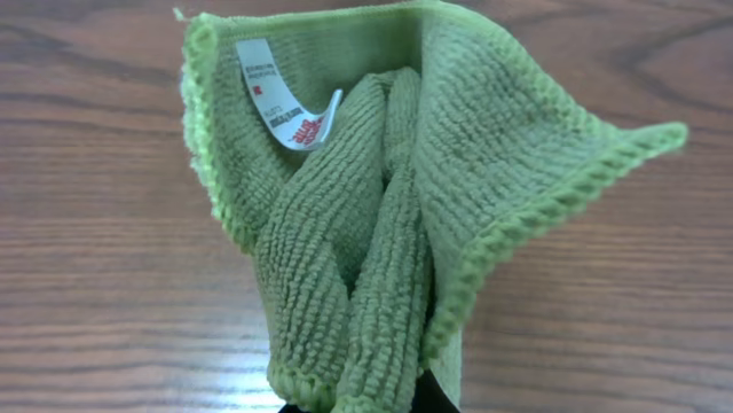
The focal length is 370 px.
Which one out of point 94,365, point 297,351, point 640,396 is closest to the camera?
point 297,351

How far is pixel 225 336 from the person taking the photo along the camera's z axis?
0.729 ft

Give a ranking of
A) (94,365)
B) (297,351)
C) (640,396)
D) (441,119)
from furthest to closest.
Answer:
(640,396)
(94,365)
(441,119)
(297,351)

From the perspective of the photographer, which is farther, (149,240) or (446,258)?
(149,240)

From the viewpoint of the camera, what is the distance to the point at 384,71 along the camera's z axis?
138mm

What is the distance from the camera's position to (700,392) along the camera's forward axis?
0.251 meters

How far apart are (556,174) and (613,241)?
219 mm

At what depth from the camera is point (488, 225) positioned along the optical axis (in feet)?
0.248

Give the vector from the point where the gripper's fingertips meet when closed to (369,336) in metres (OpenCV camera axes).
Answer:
(0.001, -0.008, -0.022)

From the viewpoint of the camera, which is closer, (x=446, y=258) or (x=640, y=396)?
(x=446, y=258)

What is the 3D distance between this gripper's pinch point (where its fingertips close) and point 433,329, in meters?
0.024

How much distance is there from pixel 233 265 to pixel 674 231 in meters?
0.296

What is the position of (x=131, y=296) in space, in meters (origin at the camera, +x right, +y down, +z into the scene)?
(-0.141, 0.053, 0.218)

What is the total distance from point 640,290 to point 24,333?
38.5 centimetres

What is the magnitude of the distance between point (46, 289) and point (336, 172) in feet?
0.721

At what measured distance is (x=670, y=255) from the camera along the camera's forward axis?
0.254 metres

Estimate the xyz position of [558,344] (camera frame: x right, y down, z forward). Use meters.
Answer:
(0.124, 0.090, 0.242)

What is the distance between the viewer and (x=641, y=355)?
24.8 centimetres

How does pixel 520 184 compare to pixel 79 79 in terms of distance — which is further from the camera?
pixel 79 79

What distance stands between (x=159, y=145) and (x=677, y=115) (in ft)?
1.144

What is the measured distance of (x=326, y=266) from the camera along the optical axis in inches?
3.33

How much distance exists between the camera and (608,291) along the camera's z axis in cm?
24.8

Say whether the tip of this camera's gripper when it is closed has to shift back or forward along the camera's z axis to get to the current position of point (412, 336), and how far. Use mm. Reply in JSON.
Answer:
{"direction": "back", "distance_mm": 20}

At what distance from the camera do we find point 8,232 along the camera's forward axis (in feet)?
0.701

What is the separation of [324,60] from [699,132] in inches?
11.10

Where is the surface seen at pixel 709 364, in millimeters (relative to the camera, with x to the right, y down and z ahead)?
(232, 107, 252)

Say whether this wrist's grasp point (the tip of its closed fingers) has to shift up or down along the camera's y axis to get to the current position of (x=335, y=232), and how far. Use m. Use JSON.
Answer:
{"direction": "up", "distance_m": 0.028}
